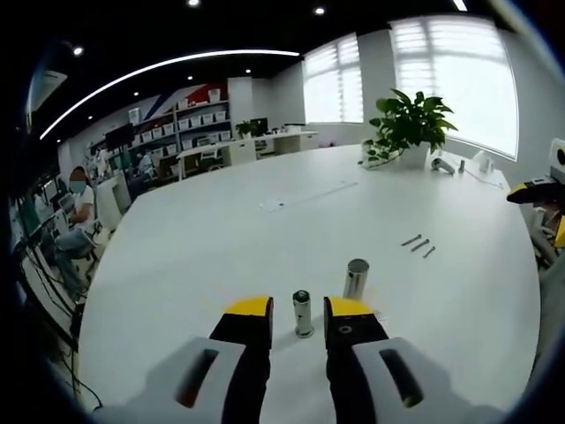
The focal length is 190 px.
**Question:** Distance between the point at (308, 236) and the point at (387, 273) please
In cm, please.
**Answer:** That's roughly 14.5 cm.

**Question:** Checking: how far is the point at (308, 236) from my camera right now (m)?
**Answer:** 0.314 m, roughly.

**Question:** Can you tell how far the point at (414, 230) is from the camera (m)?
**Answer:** Roughly 0.297 m from the viewpoint.

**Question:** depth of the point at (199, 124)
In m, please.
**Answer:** 4.096 m, roughly.

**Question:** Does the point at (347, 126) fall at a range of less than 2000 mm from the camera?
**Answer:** no

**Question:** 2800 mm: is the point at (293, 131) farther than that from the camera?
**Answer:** yes

